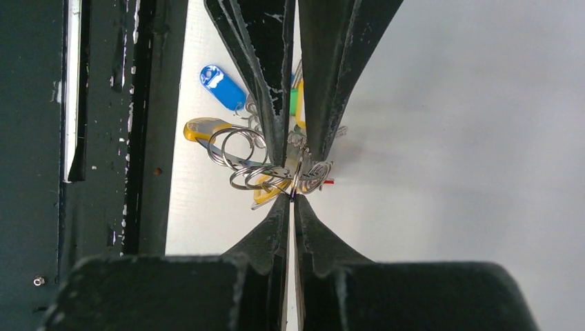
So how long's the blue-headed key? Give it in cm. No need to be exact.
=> 5 cm
